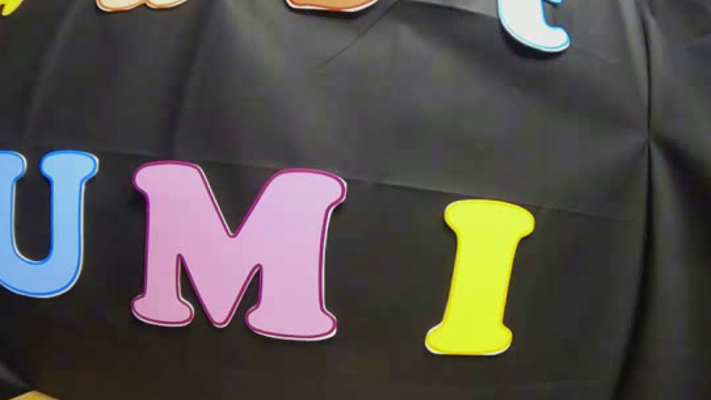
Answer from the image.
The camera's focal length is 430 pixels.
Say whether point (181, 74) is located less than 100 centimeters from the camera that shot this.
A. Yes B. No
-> A
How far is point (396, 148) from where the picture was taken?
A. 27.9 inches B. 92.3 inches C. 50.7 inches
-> A
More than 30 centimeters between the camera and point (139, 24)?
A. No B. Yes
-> B
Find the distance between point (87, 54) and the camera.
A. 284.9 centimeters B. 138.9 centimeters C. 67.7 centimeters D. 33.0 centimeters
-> C
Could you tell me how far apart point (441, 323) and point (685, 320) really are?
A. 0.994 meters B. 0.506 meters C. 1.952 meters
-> B
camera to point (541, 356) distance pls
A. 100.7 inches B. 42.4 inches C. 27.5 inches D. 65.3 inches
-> C
